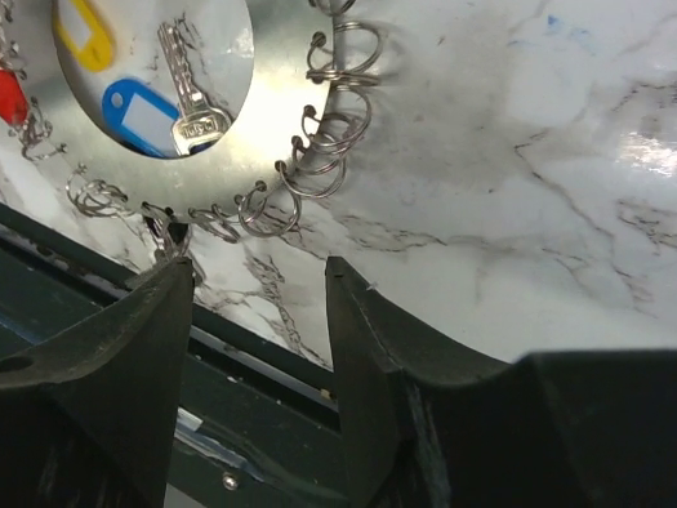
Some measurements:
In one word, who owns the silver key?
Unknown
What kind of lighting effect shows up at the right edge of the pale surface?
A bright, glossy reflection
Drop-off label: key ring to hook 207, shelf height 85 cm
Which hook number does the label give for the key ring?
The label gives hook 207 for the key ring.
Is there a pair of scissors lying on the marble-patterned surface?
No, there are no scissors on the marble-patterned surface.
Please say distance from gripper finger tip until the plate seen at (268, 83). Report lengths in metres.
0.063 m
